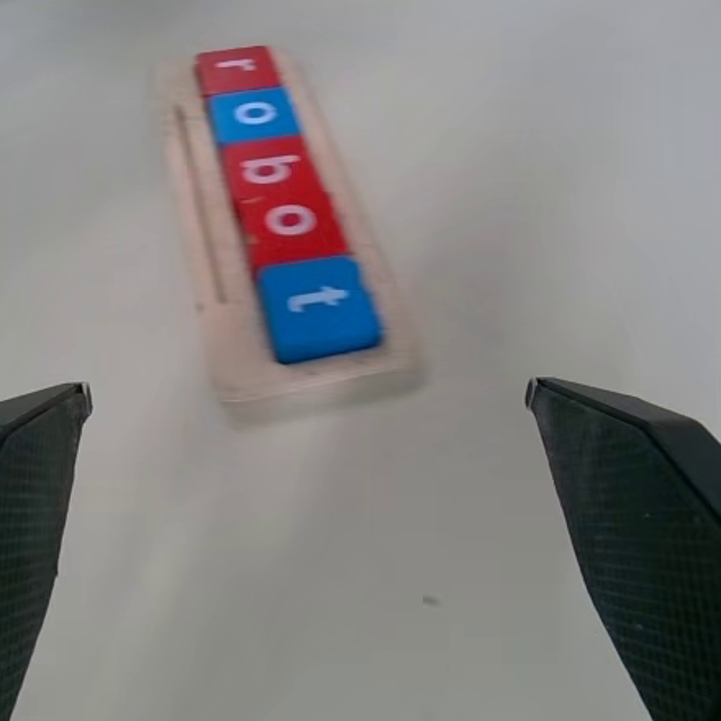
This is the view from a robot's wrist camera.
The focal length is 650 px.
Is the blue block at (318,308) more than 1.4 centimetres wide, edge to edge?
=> Yes
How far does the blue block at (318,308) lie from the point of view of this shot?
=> 199 millimetres
